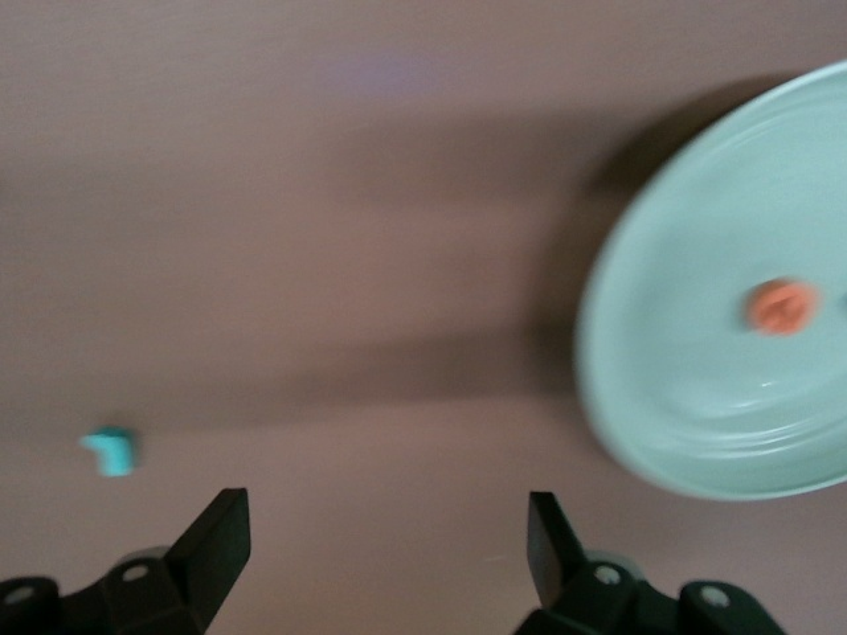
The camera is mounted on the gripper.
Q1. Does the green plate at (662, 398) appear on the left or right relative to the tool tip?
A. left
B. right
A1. B.

